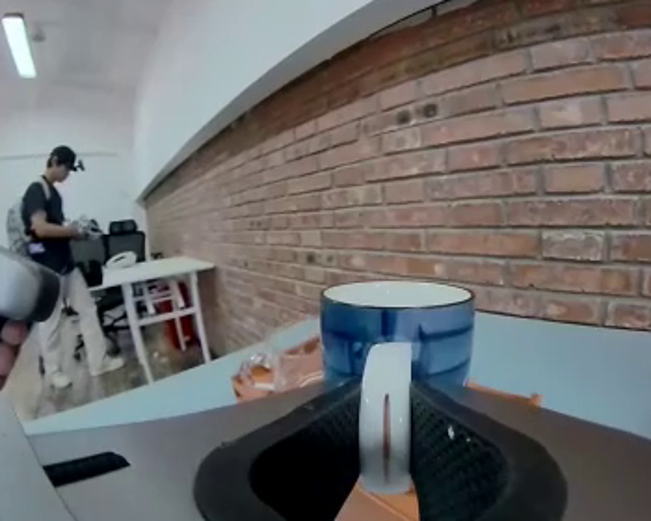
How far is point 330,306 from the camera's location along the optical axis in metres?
0.12

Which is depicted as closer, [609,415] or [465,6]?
[609,415]

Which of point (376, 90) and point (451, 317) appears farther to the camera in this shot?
point (376, 90)

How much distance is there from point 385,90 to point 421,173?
0.770 ft

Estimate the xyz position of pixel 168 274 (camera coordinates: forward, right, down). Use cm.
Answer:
(144.9, -83.1, 7.8)

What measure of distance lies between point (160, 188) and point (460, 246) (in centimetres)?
299.1

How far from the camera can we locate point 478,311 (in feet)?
1.70

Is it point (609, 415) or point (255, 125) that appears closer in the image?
point (609, 415)

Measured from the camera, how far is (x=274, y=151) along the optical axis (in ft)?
3.27

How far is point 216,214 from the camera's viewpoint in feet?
4.96

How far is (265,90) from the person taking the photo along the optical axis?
2.827 ft

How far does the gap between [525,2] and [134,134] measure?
431.9 centimetres

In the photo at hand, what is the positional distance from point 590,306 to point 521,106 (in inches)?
14.97

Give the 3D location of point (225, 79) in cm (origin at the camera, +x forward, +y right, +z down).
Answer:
(96.5, -40.6, -68.1)

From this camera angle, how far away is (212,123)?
116.1cm

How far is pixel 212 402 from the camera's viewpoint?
34.9cm

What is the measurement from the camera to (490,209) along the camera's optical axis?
46.8 cm
